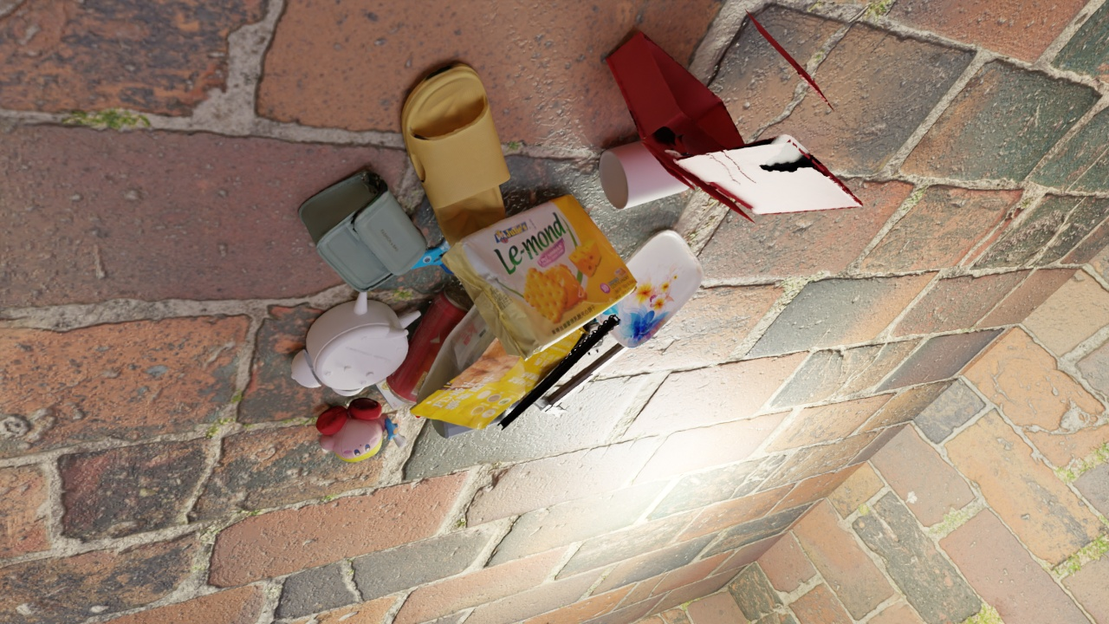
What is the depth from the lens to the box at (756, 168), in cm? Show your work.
Edges: (621, 44), (855, 208)
Physical size across the view ≈ 32.2 cm
Apparent size = sqrt((855 - 621)^2 + (208 - 44)^2) = 286 px
Focal length ≈ 800 px
Distance = focal length * physical size / apparent size = 800 * 32.2 / 286 = 90.1 cm
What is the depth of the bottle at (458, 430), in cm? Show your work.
Edges: (431, 422), (518, 403)
Physical size across the view ≈ 14.9 cm
Apparent size = sqrt((518 - 431)^2 + (422 - 403)^2) = 89 px
Distance = focal length * physical size / apparent size = 800 * 14.9 / 89 = 133.9 cm
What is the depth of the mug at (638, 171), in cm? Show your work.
Edges: (609, 202), (680, 181)
Physical size across the view ≈ 9.7 cm
Apparent size = sqrt((680 - 609)^2 + (202 - 181)^2) = 74 px
Distance = focal length * physical size / apparent size = 800 * 9.7 / 74 = 104.9 cm
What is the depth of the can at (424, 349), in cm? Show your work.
Edges: (461, 291), (391, 406)
Physical size across the view ≈ 18.7 cm
Apparent size = sqrt((461 - 391)^2 + (406 - 291)^2) = 135 px
Distance = focal length * physical size / apparent size = 800 * 18.7 / 135 = 110.8 cm
